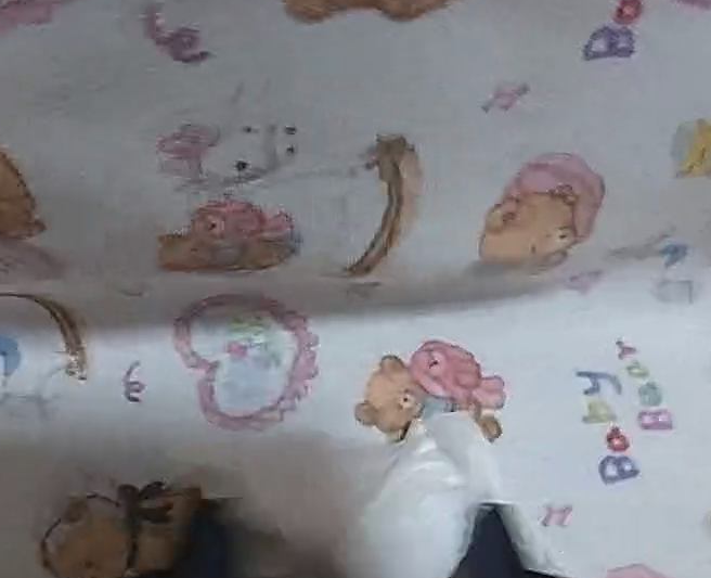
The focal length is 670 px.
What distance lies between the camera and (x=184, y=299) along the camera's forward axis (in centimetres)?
14.2

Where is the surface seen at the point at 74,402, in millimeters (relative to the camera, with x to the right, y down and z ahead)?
(-64, 25, 140)

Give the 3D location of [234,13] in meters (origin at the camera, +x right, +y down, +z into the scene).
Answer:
(-0.014, -0.033, 0.073)

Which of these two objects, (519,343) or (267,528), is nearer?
(267,528)

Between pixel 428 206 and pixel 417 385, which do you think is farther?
pixel 417 385

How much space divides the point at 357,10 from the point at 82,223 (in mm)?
51

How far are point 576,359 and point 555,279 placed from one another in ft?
0.075

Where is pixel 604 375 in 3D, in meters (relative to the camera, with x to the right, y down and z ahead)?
(0.061, 0.021, 0.155)

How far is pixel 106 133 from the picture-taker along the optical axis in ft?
0.268

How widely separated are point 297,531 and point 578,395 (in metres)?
0.073

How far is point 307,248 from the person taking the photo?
0.115 metres

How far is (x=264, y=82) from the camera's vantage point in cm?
8.3

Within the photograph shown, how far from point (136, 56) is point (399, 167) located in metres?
0.046

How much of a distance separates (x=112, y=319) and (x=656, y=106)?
0.406 feet

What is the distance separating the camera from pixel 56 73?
71 mm

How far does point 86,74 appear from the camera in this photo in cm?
7.3

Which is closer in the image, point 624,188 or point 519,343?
point 624,188

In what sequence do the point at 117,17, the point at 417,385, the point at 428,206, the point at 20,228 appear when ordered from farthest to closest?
the point at 417,385
the point at 428,206
the point at 20,228
the point at 117,17

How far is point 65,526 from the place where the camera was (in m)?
0.122

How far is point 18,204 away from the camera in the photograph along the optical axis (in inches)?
3.43

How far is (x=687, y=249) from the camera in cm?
14.9

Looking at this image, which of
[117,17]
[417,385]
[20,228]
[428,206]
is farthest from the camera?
[417,385]

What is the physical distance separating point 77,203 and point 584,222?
9.2 centimetres
